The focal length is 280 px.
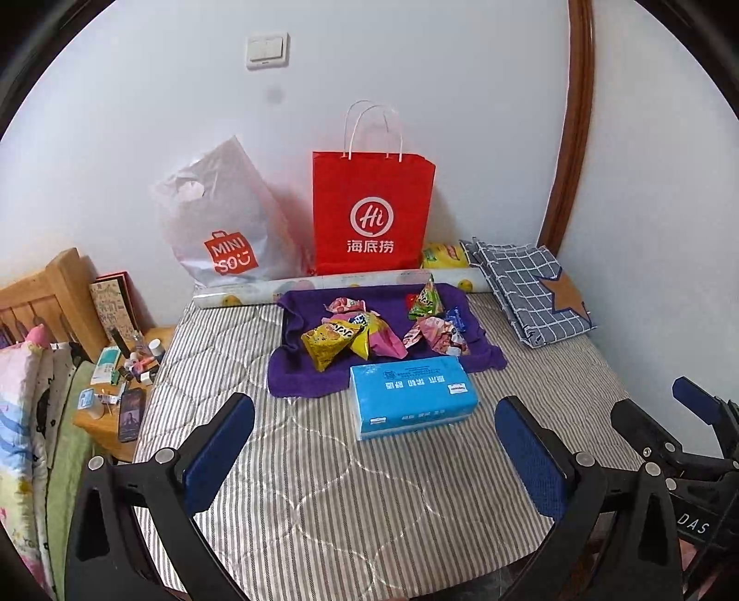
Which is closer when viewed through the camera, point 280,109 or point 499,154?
point 280,109

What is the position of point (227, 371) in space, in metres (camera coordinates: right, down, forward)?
(-0.237, 0.090, 0.408)

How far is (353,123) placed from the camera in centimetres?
50.5

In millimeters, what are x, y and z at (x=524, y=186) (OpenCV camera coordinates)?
(416, -357, 658)

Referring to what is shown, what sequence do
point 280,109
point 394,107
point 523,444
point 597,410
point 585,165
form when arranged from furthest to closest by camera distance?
point 585,165 > point 394,107 > point 280,109 > point 597,410 > point 523,444

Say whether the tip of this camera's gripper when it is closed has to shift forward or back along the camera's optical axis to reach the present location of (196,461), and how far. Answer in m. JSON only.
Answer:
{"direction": "back", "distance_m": 0.068}

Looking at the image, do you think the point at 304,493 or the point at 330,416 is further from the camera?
the point at 330,416

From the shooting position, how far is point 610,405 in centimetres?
38.4

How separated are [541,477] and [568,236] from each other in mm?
862

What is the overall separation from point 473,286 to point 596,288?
38.8 cm

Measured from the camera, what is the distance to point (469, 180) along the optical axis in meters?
0.631

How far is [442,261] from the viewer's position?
25.57 inches

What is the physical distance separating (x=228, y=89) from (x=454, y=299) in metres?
0.657

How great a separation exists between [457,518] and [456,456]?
0.085m

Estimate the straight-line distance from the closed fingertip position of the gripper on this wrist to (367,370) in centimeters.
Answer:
23.5

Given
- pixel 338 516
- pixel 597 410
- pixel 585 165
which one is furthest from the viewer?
pixel 585 165

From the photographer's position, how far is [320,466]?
308 mm

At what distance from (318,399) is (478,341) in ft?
0.914

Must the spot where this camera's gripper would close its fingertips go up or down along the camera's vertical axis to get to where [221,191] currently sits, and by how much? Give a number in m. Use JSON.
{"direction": "up", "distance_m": 0.233}

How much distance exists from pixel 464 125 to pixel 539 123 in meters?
0.241

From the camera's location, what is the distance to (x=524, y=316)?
51.0cm

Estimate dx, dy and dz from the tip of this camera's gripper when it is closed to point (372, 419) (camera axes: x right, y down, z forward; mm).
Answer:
(-3, 85, 181)

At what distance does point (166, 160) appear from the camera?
17.53 inches

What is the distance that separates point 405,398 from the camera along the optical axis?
0.332m

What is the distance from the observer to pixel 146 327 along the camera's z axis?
27.13 inches

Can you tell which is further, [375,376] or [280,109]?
[280,109]

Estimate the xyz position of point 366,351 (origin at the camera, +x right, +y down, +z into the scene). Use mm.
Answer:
(-13, 53, 410)
